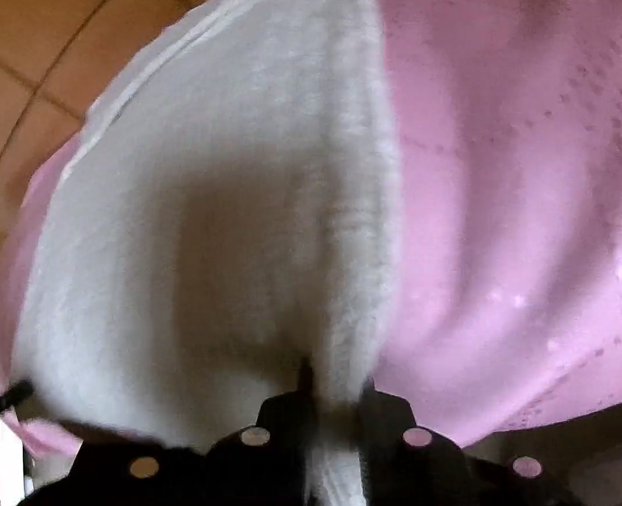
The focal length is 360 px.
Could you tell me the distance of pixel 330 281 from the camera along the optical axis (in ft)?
0.38

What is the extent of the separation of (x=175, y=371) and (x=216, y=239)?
6.6cm

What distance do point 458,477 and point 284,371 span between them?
78 millimetres

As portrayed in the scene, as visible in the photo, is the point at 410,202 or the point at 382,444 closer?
the point at 382,444

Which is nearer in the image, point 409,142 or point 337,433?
point 337,433

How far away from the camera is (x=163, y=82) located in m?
0.29

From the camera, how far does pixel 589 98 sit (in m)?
0.10

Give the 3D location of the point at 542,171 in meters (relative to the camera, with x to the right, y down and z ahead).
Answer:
(0.082, -0.031, 0.107)

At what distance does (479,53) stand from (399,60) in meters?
0.04

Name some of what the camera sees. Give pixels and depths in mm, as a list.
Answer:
- pink cloth (594, 171): 96 mm

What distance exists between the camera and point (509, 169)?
0.372 ft

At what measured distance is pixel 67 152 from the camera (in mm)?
632

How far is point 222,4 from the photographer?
0.26 metres

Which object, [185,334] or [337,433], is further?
[185,334]

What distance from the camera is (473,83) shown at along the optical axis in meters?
0.13

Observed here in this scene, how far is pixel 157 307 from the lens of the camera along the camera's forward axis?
0.580 ft

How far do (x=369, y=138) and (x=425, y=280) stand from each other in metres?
0.06

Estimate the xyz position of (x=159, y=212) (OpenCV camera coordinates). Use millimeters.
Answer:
(-92, -26, 205)
